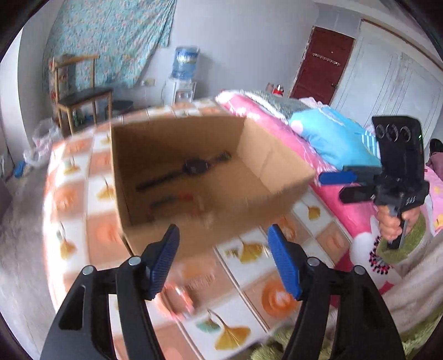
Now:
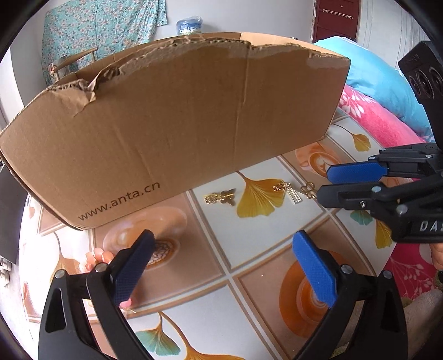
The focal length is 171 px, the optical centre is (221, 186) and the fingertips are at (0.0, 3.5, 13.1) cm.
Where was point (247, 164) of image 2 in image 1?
[243, 231]
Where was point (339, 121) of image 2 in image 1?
[302, 195]
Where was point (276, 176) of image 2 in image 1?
[258, 240]
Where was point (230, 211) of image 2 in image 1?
[237, 259]
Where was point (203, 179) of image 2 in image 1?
[220, 240]
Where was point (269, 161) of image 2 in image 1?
[254, 229]
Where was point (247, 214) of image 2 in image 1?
[245, 261]
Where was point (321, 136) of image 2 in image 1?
[287, 211]
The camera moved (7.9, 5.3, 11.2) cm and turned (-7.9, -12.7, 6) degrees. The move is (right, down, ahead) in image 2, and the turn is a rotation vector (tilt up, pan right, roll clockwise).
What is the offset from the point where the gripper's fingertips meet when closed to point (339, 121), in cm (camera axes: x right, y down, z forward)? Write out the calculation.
Match in image 1: (302, 195)
Lens distortion: too large to triangulate
Depth ~ 20.4 cm
Right of the camera ~ 18.3 cm
Down from the camera ~ -10.1 cm
From the fingertips = (right, down, depth) - fingertips = (18.3, -10.1, 20.4) - (0.0, 3.5, 13.1) = (18.3, -13.6, 7.3) cm
Would closing now pinch that exact spot? no
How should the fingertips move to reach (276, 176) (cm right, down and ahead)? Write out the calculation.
Match in image 1: (258, 240)
Lens distortion: too large to triangulate
Depth ~ 14.6 cm
Right of the camera ~ 4.9 cm
Down from the camera ~ -0.9 cm
From the fingertips = (right, down, depth) - fingertips = (4.9, -0.9, 14.6) - (0.0, 3.5, 13.1) = (4.9, -4.4, 1.5) cm
Would closing now pinch that exact spot? no
